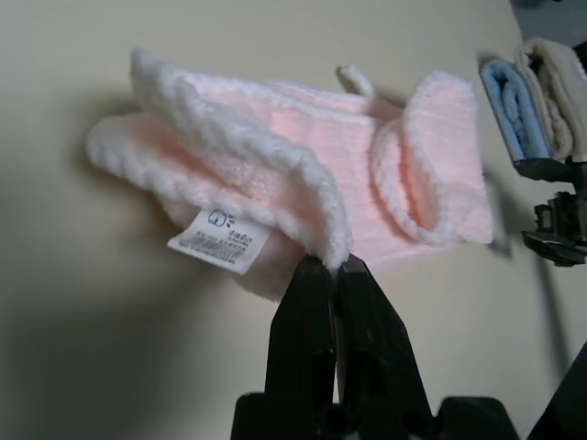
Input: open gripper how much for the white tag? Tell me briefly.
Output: Edge to edge, the white tag spans 0.7 inches.
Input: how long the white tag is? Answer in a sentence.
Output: In real life, the white tag is about 0.9 inches long.
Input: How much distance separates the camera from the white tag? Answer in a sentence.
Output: The image puts the white tag at a depth of 4.7 inches.
